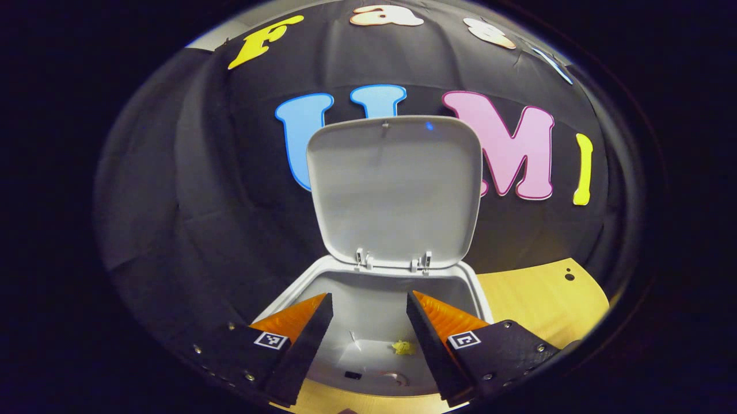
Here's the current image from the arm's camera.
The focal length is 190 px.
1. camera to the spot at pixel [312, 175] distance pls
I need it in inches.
Around 8.3 in.
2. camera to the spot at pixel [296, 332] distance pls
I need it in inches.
Around 3.2 in.
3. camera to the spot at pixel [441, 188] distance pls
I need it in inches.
Around 7.5 in.
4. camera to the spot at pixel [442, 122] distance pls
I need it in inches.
Around 6.2 in.
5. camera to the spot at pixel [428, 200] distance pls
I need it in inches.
Around 7.9 in.
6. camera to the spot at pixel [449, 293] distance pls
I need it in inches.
Around 8.6 in.
